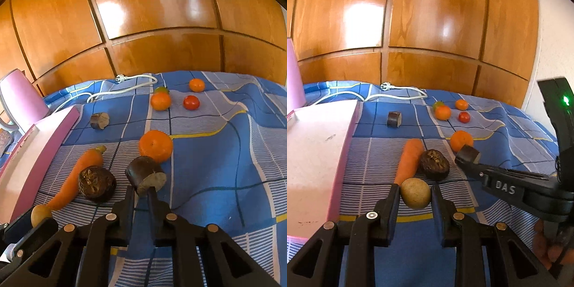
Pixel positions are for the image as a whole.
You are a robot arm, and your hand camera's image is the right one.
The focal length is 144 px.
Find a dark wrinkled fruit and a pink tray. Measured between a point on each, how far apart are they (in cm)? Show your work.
Dark wrinkled fruit: pixel (434, 164), depth: about 17.2 cm
Pink tray: pixel (292, 160), depth: about 16.8 cm
Gap across the image: about 22.2 cm
Depth gap = 17.2 - 16.8 = 0.4 cm
Distance = sqrt(gap across the image^2 + depth gap^2) = sqrt(22.2^2 + 0.4^2) = 22.2 cm
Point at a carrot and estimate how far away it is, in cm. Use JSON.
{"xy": [409, 159], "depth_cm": 17.8}
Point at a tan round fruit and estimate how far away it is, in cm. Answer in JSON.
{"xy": [416, 193], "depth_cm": 10.9}
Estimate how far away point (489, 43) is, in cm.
41.5
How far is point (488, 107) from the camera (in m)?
0.46
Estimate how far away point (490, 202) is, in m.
0.16
